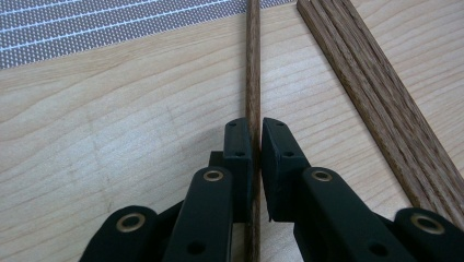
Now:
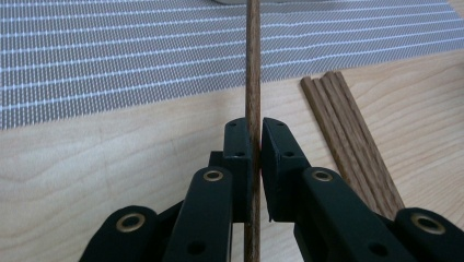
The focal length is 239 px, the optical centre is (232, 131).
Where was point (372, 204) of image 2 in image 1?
[388, 123]
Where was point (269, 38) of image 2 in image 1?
out of view
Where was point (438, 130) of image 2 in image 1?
out of view
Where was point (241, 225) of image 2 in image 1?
hidden
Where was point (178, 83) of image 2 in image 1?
[166, 16]
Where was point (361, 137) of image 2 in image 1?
[371, 55]
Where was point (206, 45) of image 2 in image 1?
out of view
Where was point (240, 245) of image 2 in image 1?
hidden
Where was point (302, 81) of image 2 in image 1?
[298, 3]
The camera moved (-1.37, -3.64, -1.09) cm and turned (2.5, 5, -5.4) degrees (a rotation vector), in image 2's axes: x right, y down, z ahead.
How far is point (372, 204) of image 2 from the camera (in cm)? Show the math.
Match in image 1: (388, 123)
Lens distortion: small
Corrected for the turn = (388, 123) rotated by (-2.5, -5, 5.4) degrees = (360, 147)
Parallax in y = 147 - 204 = -57 px
Pixels from centre = 147 - 131 = 16 px
Depth = (focal length * move down - pixels from centre * move ahead) / parallax = (239 * (-3.64) - 16 * (-1.09)) / (-57) = (-869.96 - (-17.44)) / (-57) = -852.52 / (-57) = 15.0 cm
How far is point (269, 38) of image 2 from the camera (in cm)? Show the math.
Match in image 1: out of view, so can't triangulate
Depth by eye ≈ 18.7 cm
